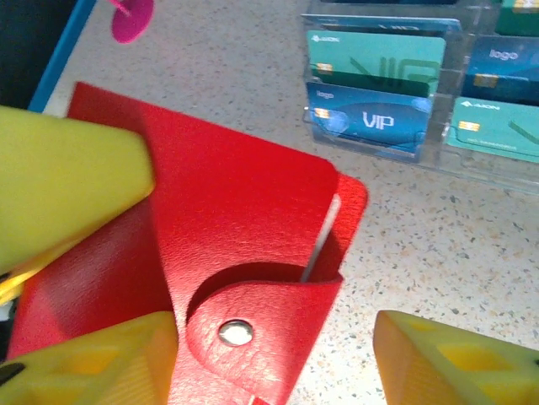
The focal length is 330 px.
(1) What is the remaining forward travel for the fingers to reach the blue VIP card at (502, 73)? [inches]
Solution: 4.8 in.
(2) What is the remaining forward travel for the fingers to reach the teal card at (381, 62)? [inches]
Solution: 6.2 in.
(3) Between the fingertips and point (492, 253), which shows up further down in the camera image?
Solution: The fingertips.
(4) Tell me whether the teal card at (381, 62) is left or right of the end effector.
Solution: Right.
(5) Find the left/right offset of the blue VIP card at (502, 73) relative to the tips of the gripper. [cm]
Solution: Right by 12.3 cm.
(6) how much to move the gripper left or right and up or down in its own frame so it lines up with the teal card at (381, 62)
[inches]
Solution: Right by 2.6 in, up by 2.4 in.
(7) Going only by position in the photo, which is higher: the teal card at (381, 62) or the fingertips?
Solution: The teal card at (381, 62).
